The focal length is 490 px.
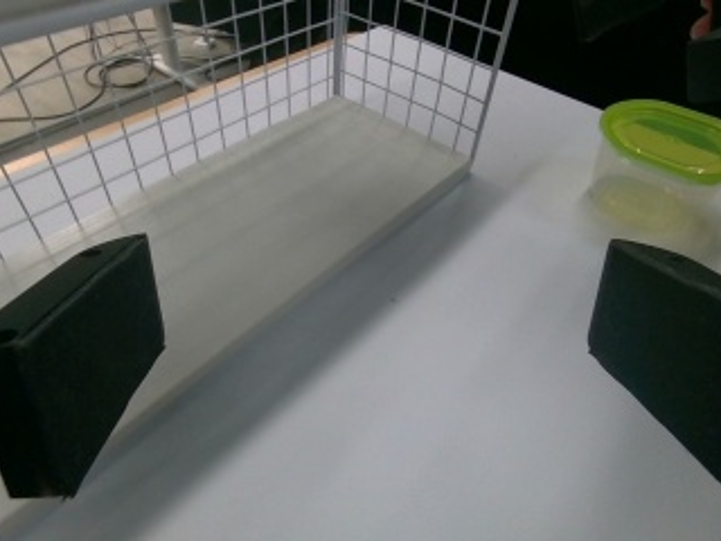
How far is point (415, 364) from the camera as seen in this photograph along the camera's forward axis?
285mm

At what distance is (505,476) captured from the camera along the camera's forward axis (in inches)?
9.62

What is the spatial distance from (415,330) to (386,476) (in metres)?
0.09

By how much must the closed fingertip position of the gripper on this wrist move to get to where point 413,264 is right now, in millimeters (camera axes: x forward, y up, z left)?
(227, 6, -30)

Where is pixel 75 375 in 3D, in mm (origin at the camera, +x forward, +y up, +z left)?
(69, -15, 41)

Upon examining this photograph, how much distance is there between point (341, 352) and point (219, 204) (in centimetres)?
14.4

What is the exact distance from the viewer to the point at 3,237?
324 mm

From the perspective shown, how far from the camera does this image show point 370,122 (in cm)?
43.6

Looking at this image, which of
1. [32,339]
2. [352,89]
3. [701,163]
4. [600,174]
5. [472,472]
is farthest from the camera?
[352,89]

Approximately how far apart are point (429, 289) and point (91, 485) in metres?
0.22

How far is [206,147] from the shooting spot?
0.41 m

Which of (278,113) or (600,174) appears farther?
(278,113)

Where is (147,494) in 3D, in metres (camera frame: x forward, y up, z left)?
(0.223, -0.105, 0.099)

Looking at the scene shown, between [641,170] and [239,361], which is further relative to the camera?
[641,170]

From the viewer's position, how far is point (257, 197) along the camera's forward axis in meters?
0.35

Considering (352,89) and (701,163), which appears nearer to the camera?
(701,163)

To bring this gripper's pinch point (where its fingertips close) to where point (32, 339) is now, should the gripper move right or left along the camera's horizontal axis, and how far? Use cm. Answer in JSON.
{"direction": "left", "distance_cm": 4.7}

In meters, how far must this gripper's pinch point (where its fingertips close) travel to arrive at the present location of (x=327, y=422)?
0.17

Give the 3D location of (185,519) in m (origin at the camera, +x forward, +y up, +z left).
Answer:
(0.218, -0.113, 0.079)

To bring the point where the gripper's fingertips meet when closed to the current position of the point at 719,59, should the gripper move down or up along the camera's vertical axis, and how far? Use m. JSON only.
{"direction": "up", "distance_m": 0.072}

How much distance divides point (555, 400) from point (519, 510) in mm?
68

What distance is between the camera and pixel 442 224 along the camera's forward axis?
37.1 centimetres

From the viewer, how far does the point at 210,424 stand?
0.816 ft

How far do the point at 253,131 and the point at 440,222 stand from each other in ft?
0.63

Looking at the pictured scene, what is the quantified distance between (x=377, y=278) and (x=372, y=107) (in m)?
0.22

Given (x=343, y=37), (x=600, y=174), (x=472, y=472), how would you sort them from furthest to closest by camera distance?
(x=343, y=37) > (x=600, y=174) > (x=472, y=472)

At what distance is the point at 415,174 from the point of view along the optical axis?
1.268ft
